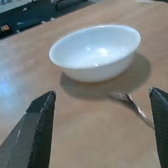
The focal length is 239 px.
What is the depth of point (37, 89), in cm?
38.0
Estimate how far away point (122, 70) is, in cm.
34.2
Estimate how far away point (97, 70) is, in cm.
32.3
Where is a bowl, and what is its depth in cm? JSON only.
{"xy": [95, 51], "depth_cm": 42.6}
